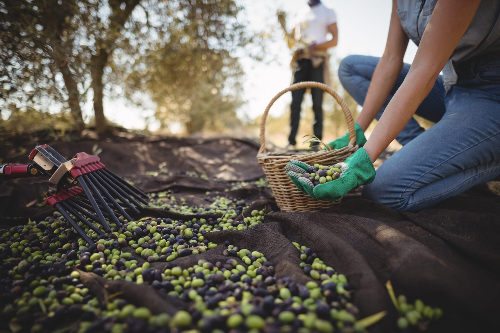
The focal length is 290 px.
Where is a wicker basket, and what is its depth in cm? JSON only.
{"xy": [320, 157], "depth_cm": 82.0}
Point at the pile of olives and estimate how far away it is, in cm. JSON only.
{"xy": [322, 173], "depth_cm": 75.4}
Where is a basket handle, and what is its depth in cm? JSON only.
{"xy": [310, 86], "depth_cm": 92.6}
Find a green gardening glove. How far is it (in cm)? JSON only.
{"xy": [338, 186], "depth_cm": 71.4}
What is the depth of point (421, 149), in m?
0.863
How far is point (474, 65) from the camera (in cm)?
87.0
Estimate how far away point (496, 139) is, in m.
0.810
